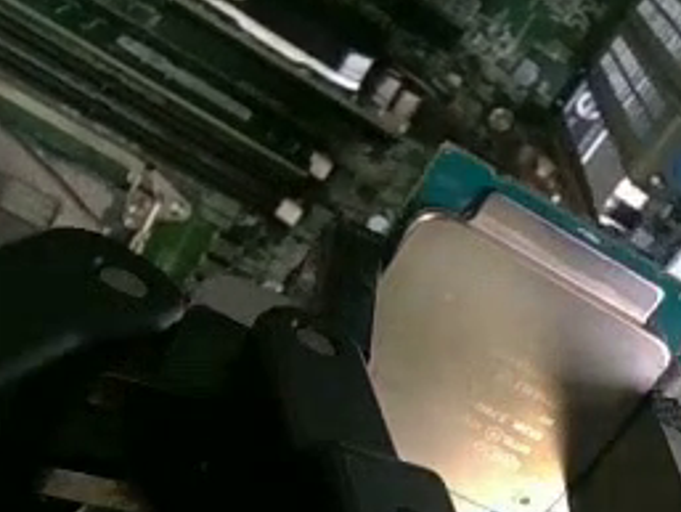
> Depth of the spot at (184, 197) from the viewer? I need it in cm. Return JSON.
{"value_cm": 40.2}
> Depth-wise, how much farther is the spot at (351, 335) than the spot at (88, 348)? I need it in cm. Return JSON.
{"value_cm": 2.0}
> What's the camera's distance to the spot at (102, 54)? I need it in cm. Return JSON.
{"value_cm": 38.2}
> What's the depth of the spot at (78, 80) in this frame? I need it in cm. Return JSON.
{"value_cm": 38.5}
